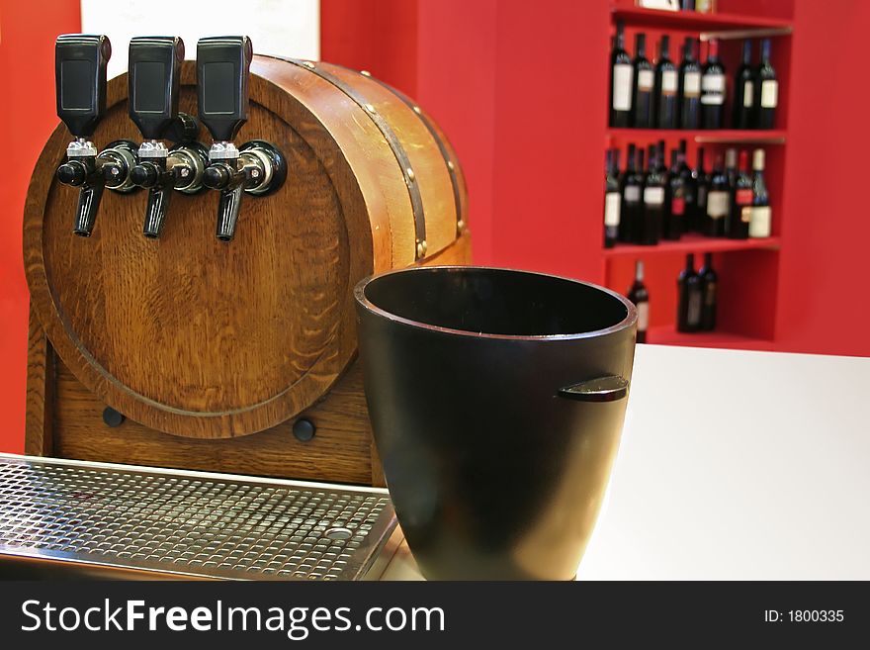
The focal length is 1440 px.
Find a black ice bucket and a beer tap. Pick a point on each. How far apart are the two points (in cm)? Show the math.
Black ice bucket: pixel (494, 413), depth: about 107.4 cm
Beer tap: pixel (224, 128), depth: about 129.9 cm
Difference across the image: about 33.9 cm
Depth difference = 129.9 - 107.4 = 22.5 cm
Total distance = sqrt(difference across the image^2 + depth difference^2) = sqrt(33.9^2 + 22.5^2) = 40.7 cm
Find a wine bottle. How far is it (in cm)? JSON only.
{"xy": [620, 81], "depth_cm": 376.1}
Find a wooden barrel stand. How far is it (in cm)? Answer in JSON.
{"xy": [241, 294], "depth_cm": 137.5}
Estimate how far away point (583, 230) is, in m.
3.775
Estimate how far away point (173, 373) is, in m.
1.402
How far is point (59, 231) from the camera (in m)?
1.414
